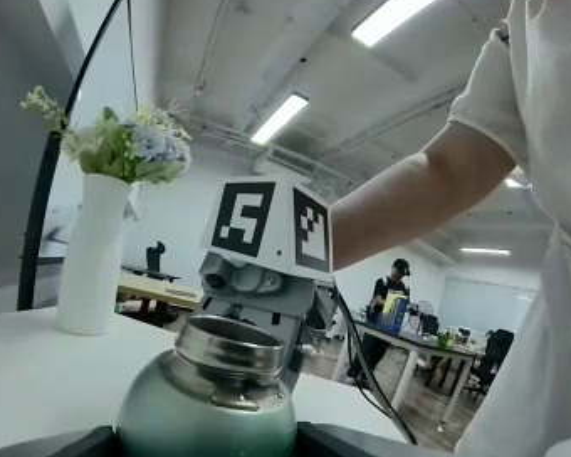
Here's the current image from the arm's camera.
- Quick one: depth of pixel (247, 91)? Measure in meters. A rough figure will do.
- about 3.52 meters
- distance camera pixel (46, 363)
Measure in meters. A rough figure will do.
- about 0.16 meters
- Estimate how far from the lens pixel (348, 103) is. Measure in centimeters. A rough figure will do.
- about 366 centimeters
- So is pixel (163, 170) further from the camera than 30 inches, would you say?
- no
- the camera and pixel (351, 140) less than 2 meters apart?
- no
